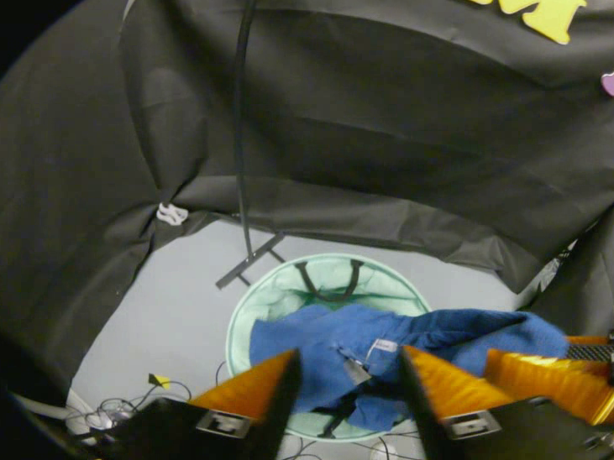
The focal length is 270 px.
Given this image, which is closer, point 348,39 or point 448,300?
point 348,39

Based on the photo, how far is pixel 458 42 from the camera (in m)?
0.343

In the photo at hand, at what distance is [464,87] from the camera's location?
0.424 metres

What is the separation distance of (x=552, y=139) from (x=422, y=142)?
357 mm

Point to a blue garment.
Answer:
(399,341)

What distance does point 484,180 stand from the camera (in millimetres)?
607

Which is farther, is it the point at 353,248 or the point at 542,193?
the point at 353,248

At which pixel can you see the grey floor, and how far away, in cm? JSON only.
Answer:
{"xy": [181, 307], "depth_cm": 80.2}

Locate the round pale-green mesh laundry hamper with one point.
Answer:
(256,299)

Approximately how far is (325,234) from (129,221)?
71.7 cm

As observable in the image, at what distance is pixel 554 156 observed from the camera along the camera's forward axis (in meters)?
0.451

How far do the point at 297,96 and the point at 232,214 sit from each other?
1.742ft

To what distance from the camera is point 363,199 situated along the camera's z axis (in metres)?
0.812

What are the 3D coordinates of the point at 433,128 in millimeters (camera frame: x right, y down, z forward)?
(285, -276, 534)

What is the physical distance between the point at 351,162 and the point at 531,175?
1.683 feet

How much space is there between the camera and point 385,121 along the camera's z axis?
0.559 meters

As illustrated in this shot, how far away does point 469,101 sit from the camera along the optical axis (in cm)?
44.7

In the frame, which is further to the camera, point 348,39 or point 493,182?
point 493,182

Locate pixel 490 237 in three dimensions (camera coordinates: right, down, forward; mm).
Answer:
(662, 30, 809)

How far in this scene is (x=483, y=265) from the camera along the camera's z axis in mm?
861
